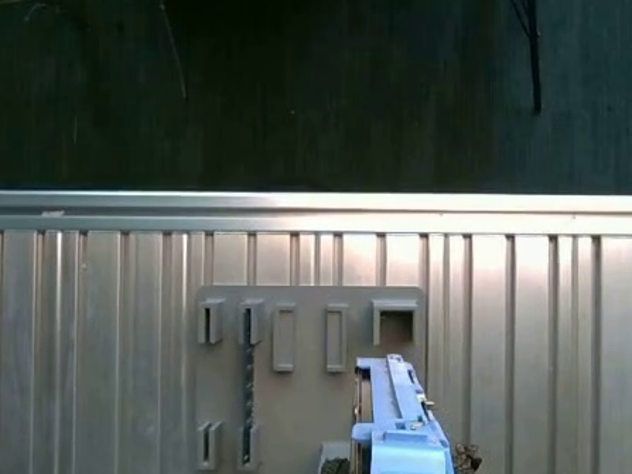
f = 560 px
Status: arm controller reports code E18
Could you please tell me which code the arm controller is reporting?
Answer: The arm controller is reporting code E18.
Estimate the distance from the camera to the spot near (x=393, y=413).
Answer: 0.16 meters.
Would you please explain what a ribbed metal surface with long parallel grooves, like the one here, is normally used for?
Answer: It is normally used as a sturdy work surface for placing or mounting things on.
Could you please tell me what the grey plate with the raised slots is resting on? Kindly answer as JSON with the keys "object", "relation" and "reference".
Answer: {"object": "grey plate with raised slots", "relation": "on", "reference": "ribbed metal surface"}
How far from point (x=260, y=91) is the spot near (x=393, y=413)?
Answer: 1.28 meters.
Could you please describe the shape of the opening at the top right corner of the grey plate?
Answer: The opening is roughly square.
